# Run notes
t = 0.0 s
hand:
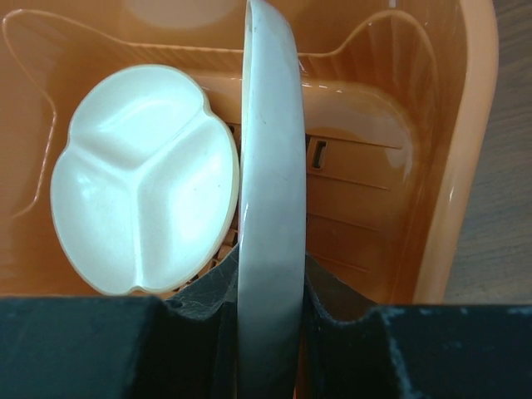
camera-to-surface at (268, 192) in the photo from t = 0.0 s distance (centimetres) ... 8
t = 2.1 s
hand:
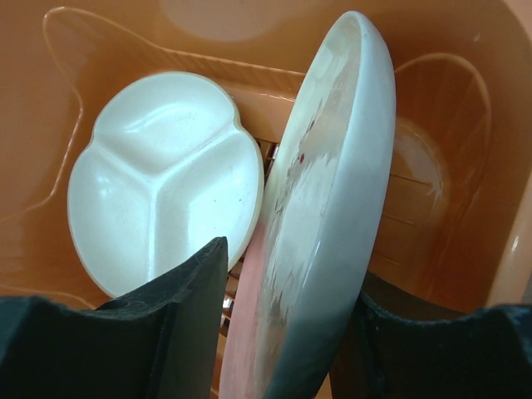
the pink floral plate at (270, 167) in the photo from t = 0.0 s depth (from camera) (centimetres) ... 8
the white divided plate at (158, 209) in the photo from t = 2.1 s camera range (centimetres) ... 29
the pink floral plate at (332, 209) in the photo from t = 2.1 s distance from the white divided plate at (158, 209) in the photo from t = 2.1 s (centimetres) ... 24
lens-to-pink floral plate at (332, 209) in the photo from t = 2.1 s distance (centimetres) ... 8
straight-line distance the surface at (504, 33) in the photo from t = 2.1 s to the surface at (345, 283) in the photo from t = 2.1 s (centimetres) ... 11
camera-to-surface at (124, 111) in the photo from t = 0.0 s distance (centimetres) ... 31
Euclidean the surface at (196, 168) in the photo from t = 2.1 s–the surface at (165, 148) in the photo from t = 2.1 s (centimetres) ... 4
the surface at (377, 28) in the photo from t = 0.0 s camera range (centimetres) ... 18
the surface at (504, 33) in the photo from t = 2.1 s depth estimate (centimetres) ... 12
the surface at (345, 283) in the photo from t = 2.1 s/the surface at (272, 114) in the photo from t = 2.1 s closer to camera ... surface at (345, 283) in the photo from t = 2.1 s
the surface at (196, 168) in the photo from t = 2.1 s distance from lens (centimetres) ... 28
